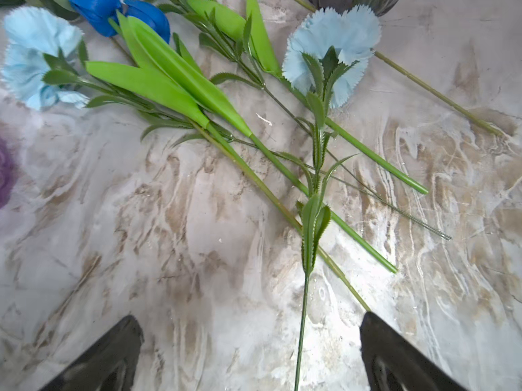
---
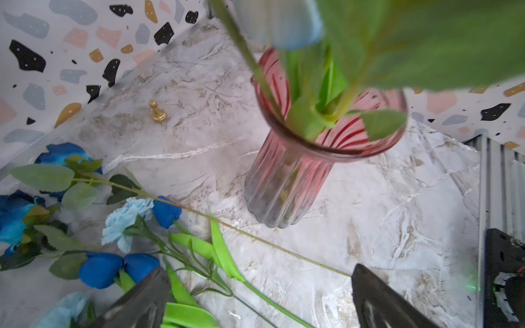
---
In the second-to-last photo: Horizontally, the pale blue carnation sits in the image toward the right.
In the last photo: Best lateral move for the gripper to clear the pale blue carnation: right.
